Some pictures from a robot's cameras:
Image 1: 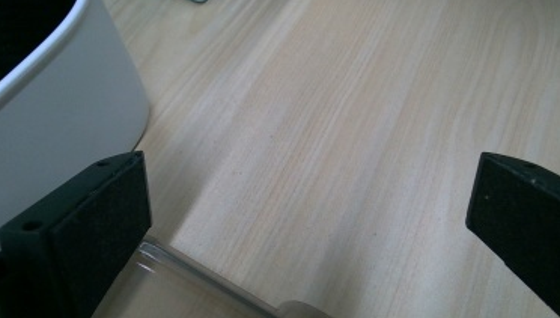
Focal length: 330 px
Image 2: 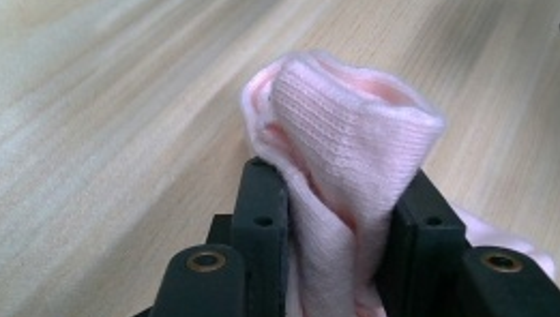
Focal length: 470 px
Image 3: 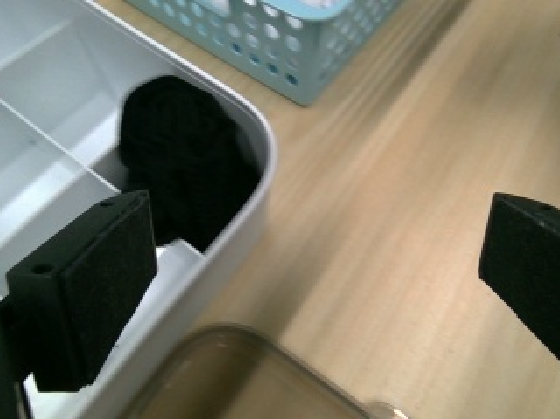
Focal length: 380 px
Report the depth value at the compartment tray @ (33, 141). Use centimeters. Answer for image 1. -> 10.8
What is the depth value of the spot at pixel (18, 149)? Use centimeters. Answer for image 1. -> 10.4
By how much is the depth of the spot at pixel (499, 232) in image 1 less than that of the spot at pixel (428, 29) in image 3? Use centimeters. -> 22.5
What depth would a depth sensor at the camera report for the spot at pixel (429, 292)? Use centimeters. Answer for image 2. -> 7.5
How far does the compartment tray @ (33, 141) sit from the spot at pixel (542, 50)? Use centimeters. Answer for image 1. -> 27.0
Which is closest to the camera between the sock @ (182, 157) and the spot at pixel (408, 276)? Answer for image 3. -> sock @ (182, 157)
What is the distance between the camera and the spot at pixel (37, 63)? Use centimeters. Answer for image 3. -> 21.9
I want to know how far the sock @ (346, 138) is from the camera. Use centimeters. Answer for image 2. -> 8.3
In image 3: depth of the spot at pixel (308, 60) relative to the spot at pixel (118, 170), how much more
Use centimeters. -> 3.3
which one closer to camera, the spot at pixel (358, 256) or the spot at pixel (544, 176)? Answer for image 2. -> spot at pixel (358, 256)
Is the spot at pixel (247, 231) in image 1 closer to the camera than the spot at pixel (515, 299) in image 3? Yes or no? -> No.
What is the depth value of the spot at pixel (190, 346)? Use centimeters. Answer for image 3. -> 19.9
